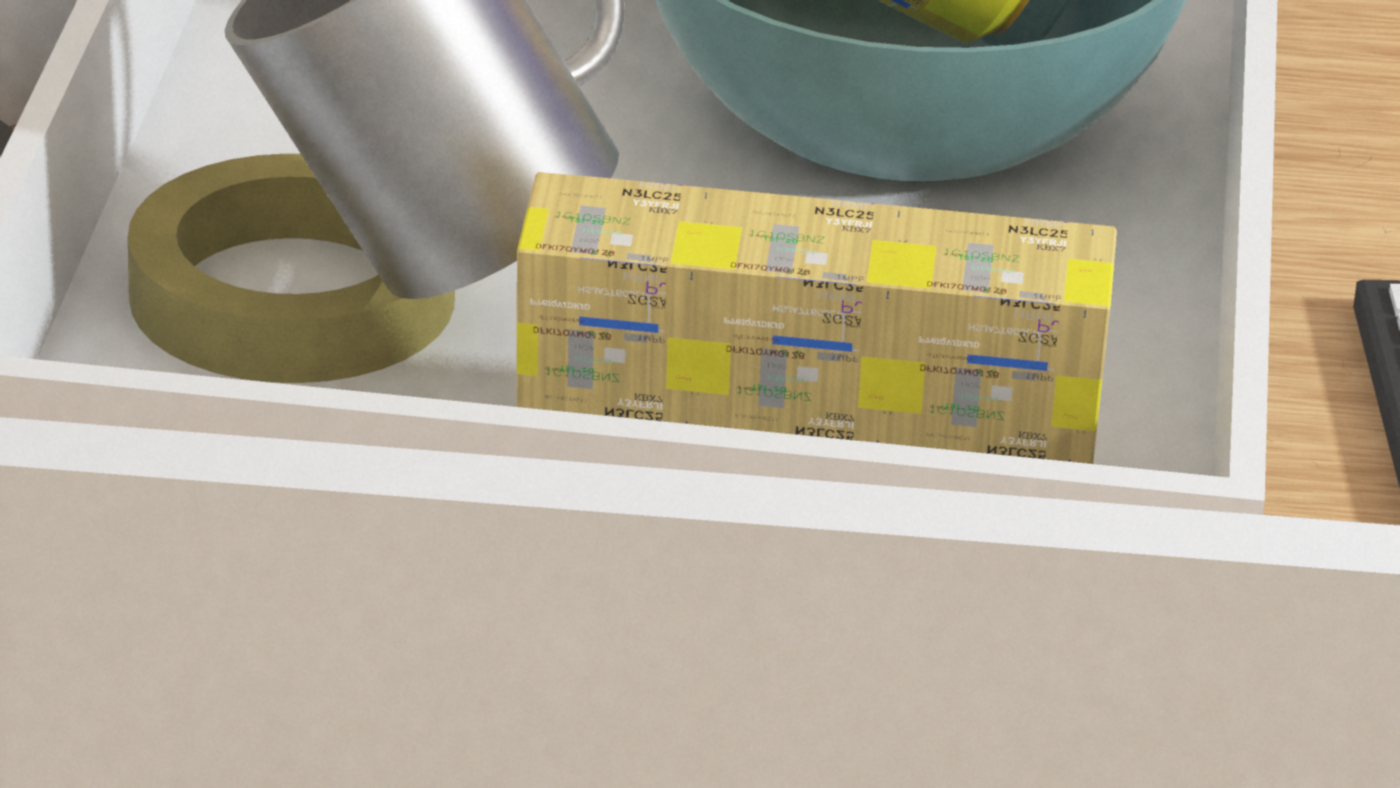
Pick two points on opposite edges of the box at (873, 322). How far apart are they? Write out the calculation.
Actual size ≈ 17.8 cm
Opposite edges: (517, 289), (1105, 345)
Size in pixels = sqrt((1105 - 517)^2 + (345 - 289)^2) = 591 px
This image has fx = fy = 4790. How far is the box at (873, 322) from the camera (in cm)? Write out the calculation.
Depth = focal length * actual size / size in pixels = 4790 * 17.8 / 591 = 144.3 cm
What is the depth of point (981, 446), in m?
1.467
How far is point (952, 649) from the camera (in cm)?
110.6
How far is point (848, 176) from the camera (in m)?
1.670
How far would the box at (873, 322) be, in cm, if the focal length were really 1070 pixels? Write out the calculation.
Depth = focal length * actual size / size in pixels = 1070 * 17.8 / 591 = 32.2 cm
